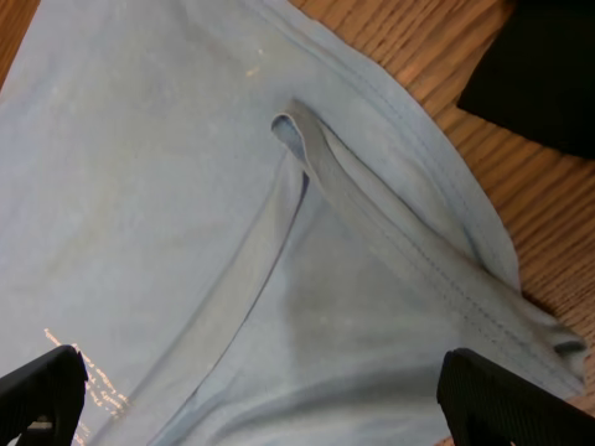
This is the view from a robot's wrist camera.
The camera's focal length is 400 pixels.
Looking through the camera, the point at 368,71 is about 0.190 metres away.
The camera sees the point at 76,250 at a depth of 0.249 metres.
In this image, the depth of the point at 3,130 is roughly 0.253 metres.
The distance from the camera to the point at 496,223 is 0.185 metres.
